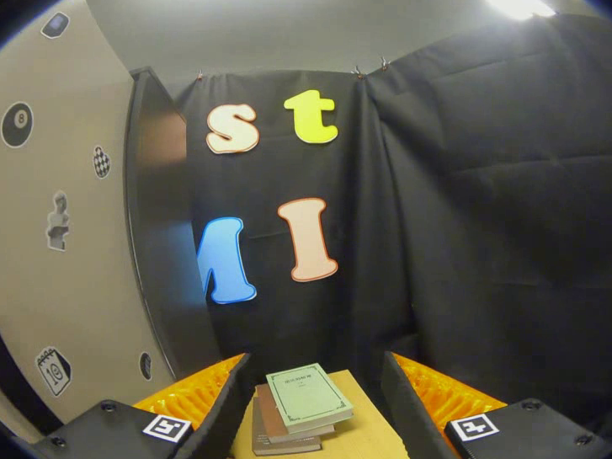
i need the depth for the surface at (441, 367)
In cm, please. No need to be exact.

It's roughly 66 centimeters from the lens.

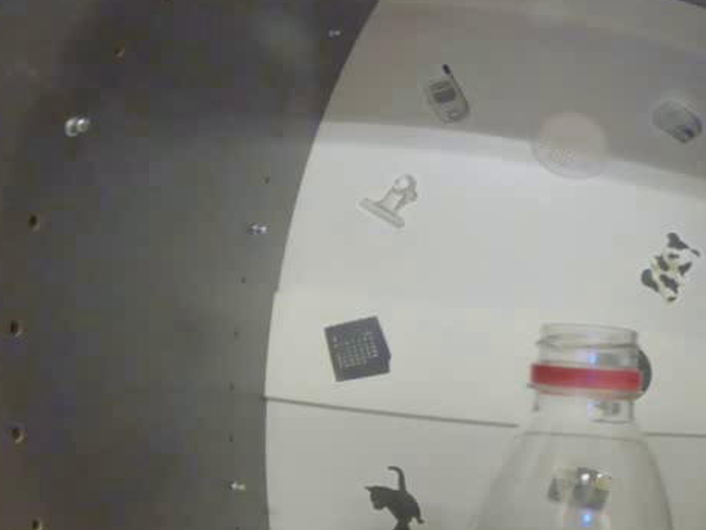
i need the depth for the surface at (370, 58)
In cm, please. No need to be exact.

It's roughly 36 centimeters from the lens.

